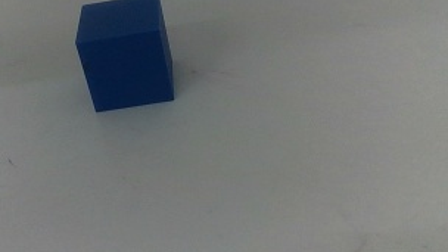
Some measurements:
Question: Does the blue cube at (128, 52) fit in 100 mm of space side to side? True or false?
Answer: true

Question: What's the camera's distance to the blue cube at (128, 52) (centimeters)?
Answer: 40 cm

